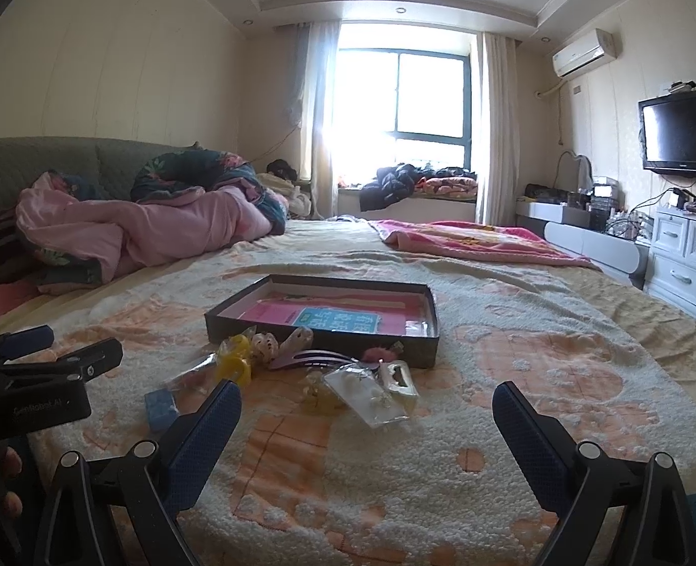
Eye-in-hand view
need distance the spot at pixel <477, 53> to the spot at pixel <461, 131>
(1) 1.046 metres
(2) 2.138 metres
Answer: (1)
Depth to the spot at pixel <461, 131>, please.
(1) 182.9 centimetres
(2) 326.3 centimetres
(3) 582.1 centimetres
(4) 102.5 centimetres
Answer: (2)
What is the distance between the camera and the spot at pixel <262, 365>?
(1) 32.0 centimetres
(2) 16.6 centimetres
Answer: (1)
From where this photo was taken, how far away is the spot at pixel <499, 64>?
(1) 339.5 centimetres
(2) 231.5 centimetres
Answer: (2)
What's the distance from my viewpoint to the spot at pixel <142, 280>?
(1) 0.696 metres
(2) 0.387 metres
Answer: (1)
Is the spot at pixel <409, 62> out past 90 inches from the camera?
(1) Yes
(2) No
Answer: (1)
